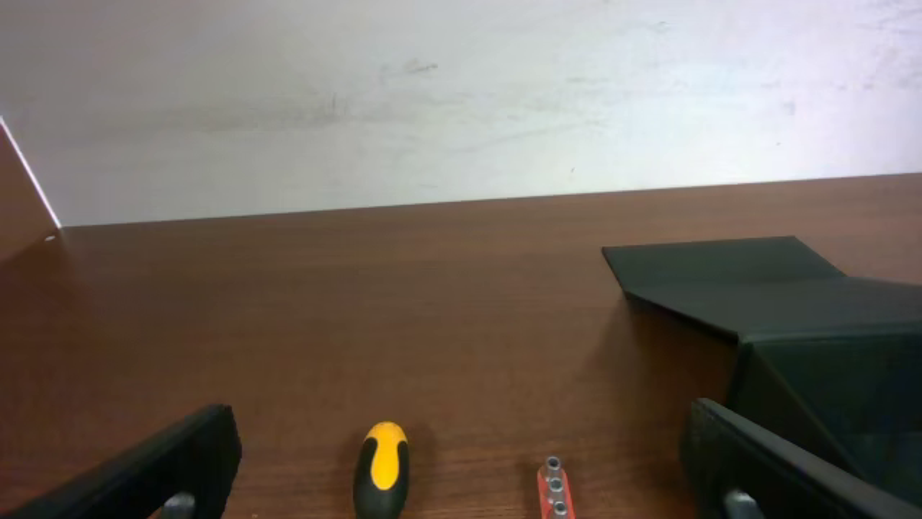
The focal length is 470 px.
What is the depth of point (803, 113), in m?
0.58
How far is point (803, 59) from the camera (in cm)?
55.0
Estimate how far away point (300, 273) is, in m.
0.48
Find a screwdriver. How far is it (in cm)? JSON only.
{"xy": [382, 469], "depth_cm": 24.6}
